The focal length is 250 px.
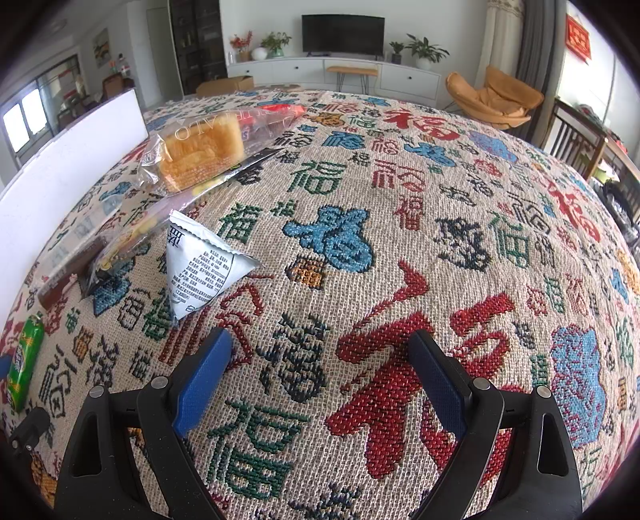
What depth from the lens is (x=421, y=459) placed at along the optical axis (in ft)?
0.251

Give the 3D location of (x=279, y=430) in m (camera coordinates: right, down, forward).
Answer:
(-0.016, 0.071, 0.088)

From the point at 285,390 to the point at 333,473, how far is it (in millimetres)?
45

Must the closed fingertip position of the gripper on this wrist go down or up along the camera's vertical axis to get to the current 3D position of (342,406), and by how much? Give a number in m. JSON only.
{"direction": "down", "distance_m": 0.026}

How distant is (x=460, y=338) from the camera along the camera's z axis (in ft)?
0.371

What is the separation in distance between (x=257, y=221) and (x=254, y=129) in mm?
77

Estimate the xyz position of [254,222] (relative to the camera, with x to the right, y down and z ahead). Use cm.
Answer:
(-4.3, -3.0, 16.7)

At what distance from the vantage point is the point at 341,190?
18.6cm

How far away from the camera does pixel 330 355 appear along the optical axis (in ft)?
0.365

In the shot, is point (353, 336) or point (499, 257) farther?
point (499, 257)

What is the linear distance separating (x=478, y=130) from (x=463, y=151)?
153 millimetres

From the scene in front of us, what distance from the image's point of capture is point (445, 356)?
82 millimetres

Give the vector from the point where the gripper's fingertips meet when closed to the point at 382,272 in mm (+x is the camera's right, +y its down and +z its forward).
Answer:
(37, -32, 10)

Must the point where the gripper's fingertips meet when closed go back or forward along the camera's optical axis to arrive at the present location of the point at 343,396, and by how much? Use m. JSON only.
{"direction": "back", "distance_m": 0.030}

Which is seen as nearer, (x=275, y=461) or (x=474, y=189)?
(x=275, y=461)

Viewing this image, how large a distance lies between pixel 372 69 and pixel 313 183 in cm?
255.2

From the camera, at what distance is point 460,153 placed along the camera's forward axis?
244 mm

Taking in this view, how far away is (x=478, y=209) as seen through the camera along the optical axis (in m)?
0.166

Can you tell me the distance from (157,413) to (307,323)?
0.083 m

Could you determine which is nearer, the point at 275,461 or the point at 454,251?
the point at 275,461

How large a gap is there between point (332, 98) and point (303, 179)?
0.921ft

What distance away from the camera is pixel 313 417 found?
0.304 ft

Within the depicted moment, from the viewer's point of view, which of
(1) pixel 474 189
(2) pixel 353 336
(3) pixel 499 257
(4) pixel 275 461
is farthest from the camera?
(1) pixel 474 189

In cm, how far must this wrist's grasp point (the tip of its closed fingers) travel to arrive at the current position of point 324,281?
2.9

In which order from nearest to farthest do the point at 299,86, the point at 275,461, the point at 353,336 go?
the point at 275,461 → the point at 353,336 → the point at 299,86

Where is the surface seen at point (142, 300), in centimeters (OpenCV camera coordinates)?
(-11.2, 2.3, 12.9)

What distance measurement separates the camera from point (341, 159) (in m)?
0.217
